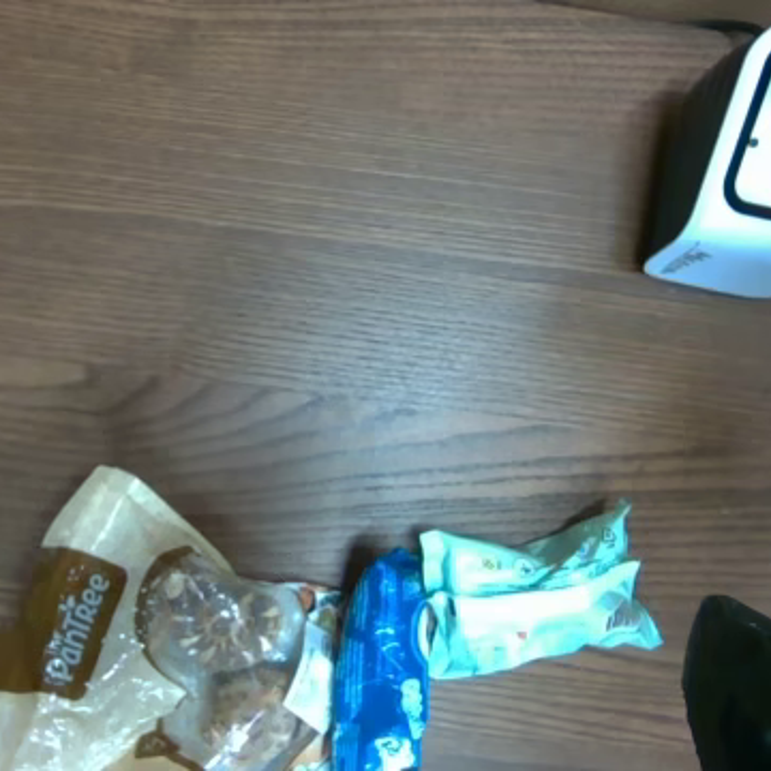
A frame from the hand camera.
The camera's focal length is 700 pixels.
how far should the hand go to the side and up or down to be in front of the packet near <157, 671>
left by 0.077 meters; down by 0.210 meters
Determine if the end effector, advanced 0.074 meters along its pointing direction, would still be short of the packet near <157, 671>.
yes
